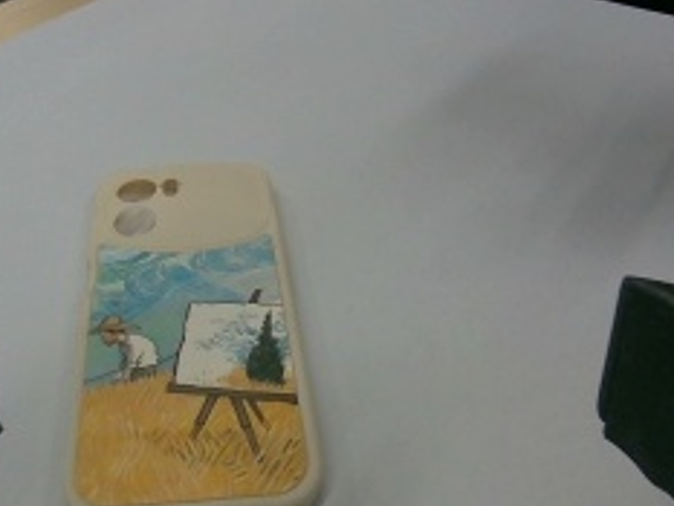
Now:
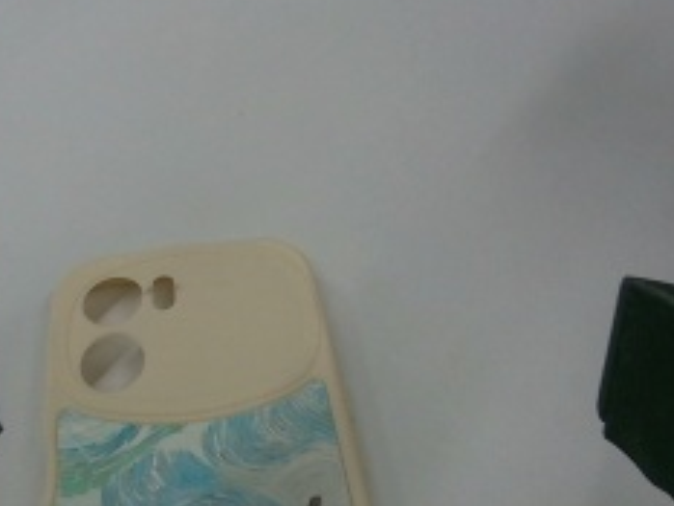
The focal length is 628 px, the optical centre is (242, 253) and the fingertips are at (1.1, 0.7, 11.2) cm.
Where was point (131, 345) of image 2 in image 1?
[148, 212]
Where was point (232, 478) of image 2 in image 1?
[207, 278]
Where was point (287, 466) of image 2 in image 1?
[242, 274]
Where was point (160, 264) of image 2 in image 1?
[169, 172]
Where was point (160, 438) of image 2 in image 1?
[163, 258]
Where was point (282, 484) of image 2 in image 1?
[238, 282]
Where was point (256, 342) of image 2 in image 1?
[229, 216]
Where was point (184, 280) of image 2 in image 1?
[185, 181]
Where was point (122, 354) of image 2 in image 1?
[141, 217]
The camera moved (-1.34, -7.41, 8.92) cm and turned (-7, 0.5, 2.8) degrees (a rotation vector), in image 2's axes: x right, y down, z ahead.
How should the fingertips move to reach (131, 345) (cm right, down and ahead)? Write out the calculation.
In image 1: (148, 212)
Lens distortion: small
With the camera's turn undone = (148, 212) rotated by (7, -0.5, -2.8) degrees = (137, 139)
Disparity in y = 139 - 345 = -206 px
Pixels from centre = 139 - 253 = -114 px
Depth = (focal length * move down - pixels from centre * move ahead) / disparity = (628 * (-7.41) - (-114) * 8.92) / (-206) = (-4653.48 - (-1016.88)) / (-206) = -3636.6 / (-206) = 17.7 cm
Right of the camera = (x - centre x) * depth / focal length = (131 - 242) * 17.7 / 628 = -3.1 cm
Down from the camera = (y - centre y) * depth / focal length = (345 - 253) * 17.7 / 628 = 2.6 cm
Offset = (right, down, depth) - fingertips = (-3.1, 2.6, 17.7) - (1.1, 0.7, 11.2) = (-4.2, 1.9, 6.5) cm
Would closing now pinch that exact spot? no
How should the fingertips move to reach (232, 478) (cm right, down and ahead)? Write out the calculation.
In image 1: (207, 278)
Lens distortion: small
With the camera's turn undone = (207, 278) rotated by (7, -0.5, -2.8) degrees = (201, 203)
Disparity in y = 203 - 478 = -275 px
Pixels from centre = 203 - 253 = -50 px
Depth = (focal length * move down - pixels from centre * move ahead) / disparity = (628 * (-7.41) - (-50) * 8.92) / (-275) = (-4653.48 - (-446)) / (-275) = -4207.48 / (-275) = 15.3 cm
Right of the camera = (x - centre x) * depth / focal length = (232 - 242) * 15.3 / 628 = -0.2 cm
Down from the camera = (y - centre y) * depth / focal length = (478 - 253) * 15.3 / 628 = 5.5 cm
Offset = (right, down, depth) - fingertips = (-0.2, 5.5, 15.3) - (1.1, 0.7, 11.2) = (-1.3, 4.8, 4.1) cm
Would closing now pinch that exact spot? no
